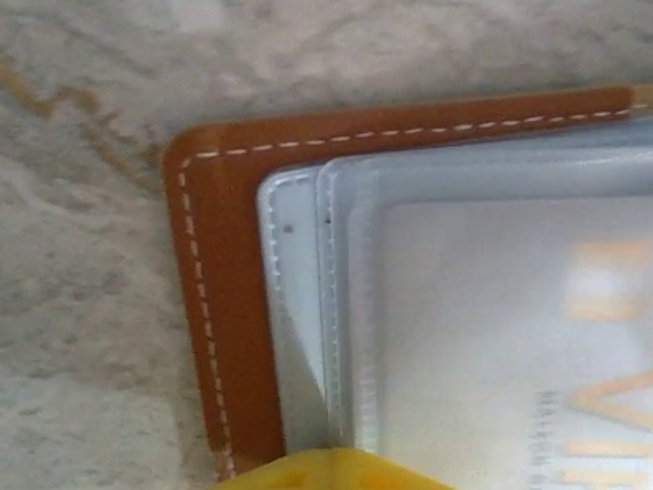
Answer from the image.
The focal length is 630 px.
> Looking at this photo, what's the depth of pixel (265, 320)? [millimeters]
Approx. 79 mm.
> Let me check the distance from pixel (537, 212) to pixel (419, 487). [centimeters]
Approx. 3.6 cm.
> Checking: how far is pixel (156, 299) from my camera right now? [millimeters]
Approx. 79 mm.
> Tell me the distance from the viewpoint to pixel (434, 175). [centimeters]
Approx. 7.2 cm.
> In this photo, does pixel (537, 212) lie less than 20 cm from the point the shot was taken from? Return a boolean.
True
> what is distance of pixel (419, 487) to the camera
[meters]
Approx. 0.076 m.
